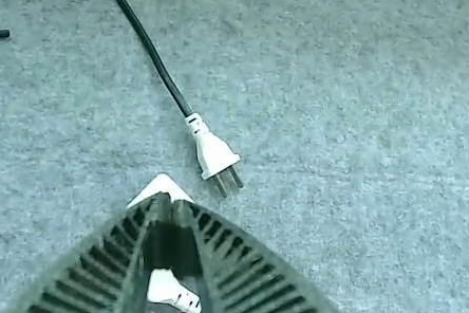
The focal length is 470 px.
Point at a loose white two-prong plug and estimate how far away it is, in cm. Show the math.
Position in the image: (212, 155)
Edges: (200, 164), (225, 141)
Apparent span = √((225 − 200)² + (164 − 141)²) = 34 px
Real span ≈ 2.1 cm
Distance = focal length × real span ÷ apparent span = 470 × 2.1 ÷ 34 = 29.0 cm
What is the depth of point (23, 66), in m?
0.282
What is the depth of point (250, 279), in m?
0.093
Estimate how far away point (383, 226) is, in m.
0.315
